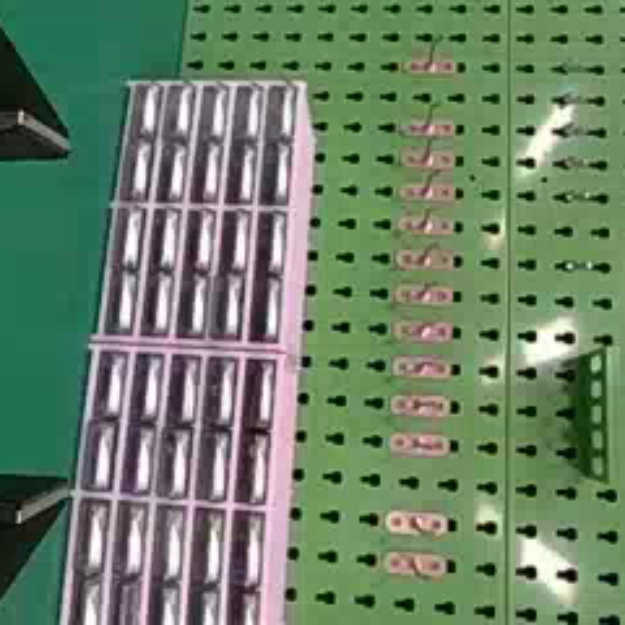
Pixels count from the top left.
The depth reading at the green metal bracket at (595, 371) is 68.8 centimetres.
